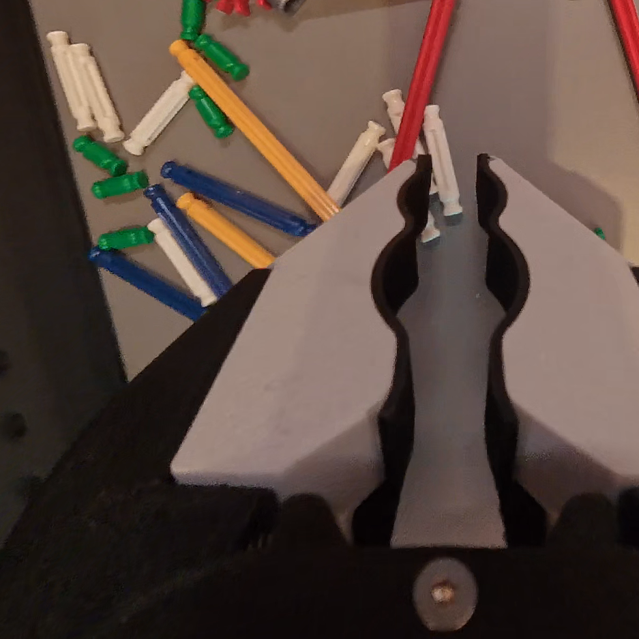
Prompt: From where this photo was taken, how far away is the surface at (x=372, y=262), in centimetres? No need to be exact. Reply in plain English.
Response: The distance between the lens and the surface at (x=372, y=262) is 10 centimetres.

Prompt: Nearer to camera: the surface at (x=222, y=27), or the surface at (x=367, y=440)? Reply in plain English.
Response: Of the surface at (x=222, y=27) and the surface at (x=367, y=440), the camera is closer to the surface at (x=367, y=440).

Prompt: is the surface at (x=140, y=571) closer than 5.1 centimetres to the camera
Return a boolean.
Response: false

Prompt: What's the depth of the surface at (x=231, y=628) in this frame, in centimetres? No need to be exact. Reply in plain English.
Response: The depth of the surface at (x=231, y=628) is 6 centimetres.

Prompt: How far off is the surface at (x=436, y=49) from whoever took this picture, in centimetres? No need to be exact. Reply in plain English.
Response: The range from the camera to the surface at (x=436, y=49) is 14 centimetres.

